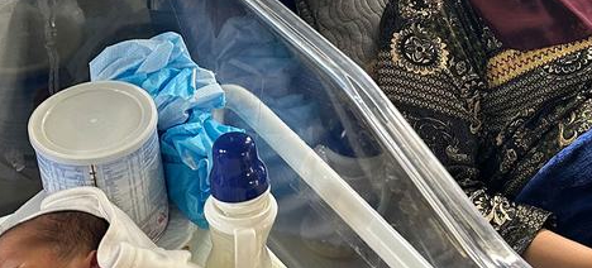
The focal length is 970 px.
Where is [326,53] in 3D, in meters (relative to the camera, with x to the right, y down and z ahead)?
(0.03, -0.09, 1.05)

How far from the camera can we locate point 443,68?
48.3 inches

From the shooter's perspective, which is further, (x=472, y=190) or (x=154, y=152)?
(x=472, y=190)

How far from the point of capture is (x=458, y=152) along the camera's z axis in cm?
121

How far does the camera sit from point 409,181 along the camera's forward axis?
98 cm

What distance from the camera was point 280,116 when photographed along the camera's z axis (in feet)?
3.56

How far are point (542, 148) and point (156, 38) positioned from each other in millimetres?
517

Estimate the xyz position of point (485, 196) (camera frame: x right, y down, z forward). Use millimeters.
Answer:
(239, 79, 1206)

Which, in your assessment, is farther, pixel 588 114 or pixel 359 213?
pixel 588 114

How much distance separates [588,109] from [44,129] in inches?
27.2

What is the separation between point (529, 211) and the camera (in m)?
1.20

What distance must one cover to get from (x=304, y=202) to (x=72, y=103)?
0.26 m

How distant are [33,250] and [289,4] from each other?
2.22 feet

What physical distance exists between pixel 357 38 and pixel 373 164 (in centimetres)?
36

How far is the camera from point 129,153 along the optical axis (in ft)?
3.23

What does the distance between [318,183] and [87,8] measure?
1.17ft

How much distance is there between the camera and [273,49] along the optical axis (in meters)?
1.11

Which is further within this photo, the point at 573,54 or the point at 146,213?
the point at 573,54

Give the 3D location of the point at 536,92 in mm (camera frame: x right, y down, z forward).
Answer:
(325, -55, 1276)

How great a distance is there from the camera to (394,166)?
99 centimetres

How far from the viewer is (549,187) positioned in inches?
48.4
